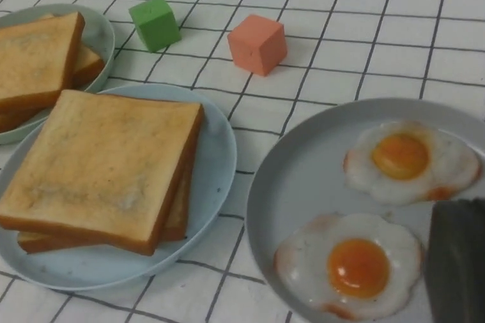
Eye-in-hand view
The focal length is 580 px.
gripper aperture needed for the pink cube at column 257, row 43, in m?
About 0.055 m.
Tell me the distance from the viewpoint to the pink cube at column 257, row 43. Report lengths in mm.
About 486 mm.
